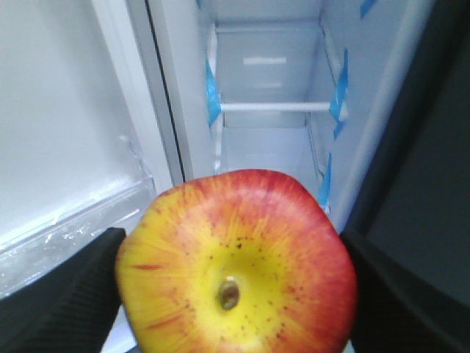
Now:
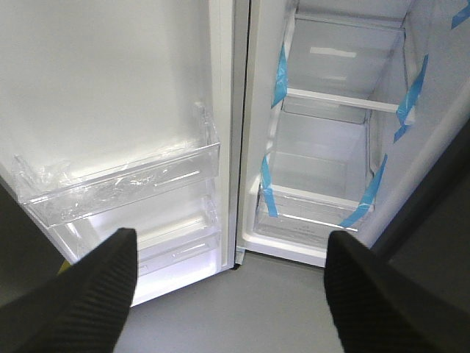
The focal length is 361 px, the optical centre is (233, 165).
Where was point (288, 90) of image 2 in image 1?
[224, 105]
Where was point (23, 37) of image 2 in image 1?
out of view
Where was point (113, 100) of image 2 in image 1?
[23, 152]
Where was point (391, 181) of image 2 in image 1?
[340, 177]
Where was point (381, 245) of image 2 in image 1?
hidden
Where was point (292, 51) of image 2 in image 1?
[221, 66]
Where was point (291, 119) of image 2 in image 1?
[236, 134]
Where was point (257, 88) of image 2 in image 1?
[184, 111]
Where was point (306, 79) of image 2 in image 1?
[242, 92]
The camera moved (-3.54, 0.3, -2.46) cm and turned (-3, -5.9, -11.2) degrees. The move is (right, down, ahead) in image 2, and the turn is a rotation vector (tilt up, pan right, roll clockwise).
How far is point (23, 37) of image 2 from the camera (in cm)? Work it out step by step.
Match in image 1: out of view, so can't triangulate
Depth by eye ≈ 37.7 cm
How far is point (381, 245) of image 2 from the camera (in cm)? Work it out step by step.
Match in image 1: hidden, so can't triangulate
Depth by eye ≈ 87.2 cm
